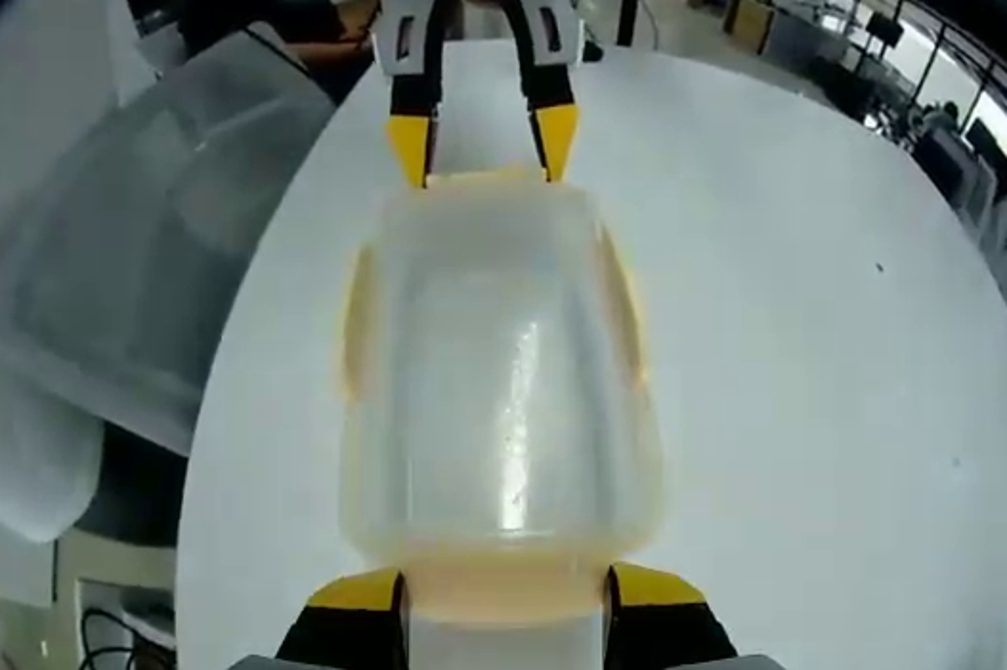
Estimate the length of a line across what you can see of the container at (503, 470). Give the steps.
Real size ~ 16.8 cm
Opposite edges: (349, 395), (651, 402)
Size in pixels = sqrt((651 - 349)**2 + (402 - 395)**2) = 302 px
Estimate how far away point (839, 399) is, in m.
0.214
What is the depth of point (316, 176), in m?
0.318
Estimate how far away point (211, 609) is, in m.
0.161
